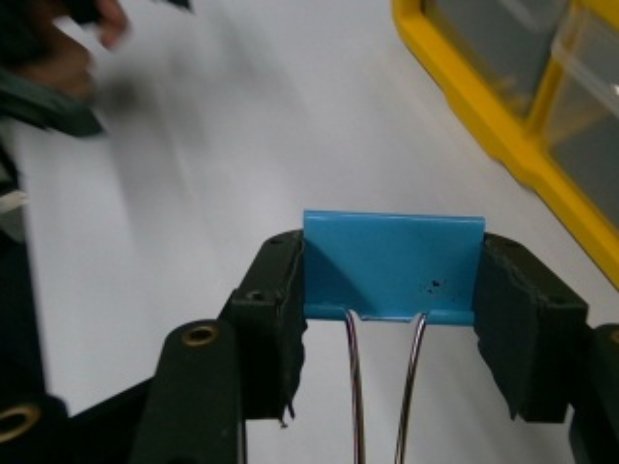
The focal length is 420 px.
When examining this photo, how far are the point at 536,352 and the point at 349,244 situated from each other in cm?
4.1

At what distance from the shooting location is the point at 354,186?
257mm

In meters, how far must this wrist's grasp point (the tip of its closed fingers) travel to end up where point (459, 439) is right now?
0.13

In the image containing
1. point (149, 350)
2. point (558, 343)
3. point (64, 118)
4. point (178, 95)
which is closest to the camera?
point (558, 343)

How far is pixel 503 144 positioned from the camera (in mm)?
220

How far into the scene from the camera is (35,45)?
0.25 metres

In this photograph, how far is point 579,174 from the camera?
0.623 ft

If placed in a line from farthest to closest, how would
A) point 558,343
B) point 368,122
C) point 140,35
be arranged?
point 140,35 > point 368,122 > point 558,343

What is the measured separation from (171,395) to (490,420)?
0.18 meters

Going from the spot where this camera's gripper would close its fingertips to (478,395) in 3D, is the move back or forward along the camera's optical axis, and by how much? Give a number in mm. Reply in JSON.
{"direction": "forward", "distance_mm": 81}

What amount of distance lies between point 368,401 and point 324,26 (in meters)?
0.27

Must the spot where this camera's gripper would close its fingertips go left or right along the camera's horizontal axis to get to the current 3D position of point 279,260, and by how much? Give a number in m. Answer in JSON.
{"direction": "left", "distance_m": 0.025}

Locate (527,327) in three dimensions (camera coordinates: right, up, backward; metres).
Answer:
(0.037, -0.016, -0.068)

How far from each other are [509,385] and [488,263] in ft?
0.08

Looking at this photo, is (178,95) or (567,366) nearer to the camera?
(567,366)

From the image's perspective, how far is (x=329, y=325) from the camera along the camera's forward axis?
0.22m

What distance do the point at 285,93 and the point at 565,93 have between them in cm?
18.7

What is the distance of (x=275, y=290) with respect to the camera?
72 millimetres

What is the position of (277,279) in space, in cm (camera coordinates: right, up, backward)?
(-0.5, -0.8, -7.6)

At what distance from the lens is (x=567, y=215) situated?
20.0 centimetres

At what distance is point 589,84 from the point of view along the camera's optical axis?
14.1cm

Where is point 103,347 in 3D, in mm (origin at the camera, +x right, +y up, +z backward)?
(-116, -65, -249)

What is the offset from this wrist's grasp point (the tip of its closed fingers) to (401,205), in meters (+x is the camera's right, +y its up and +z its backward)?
(0.035, 0.022, -0.133)

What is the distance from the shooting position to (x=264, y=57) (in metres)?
0.32

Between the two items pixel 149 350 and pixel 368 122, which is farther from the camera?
pixel 368 122

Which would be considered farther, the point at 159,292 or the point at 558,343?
the point at 159,292

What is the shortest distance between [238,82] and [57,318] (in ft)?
0.65
